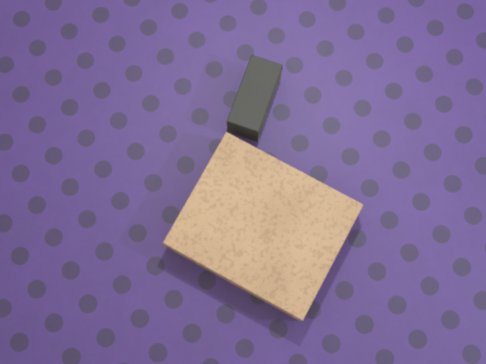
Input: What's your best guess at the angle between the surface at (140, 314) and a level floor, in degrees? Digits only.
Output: 0
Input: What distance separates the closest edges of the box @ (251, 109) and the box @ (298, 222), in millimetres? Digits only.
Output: 11
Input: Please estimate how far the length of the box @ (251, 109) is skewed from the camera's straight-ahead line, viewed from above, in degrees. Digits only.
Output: 19
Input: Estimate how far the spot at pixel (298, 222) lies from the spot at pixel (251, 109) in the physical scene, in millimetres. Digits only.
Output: 127
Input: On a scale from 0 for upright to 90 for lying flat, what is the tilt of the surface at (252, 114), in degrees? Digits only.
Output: 90
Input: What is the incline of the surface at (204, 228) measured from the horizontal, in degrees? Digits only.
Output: 0
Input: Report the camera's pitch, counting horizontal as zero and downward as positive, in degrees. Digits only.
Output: 79
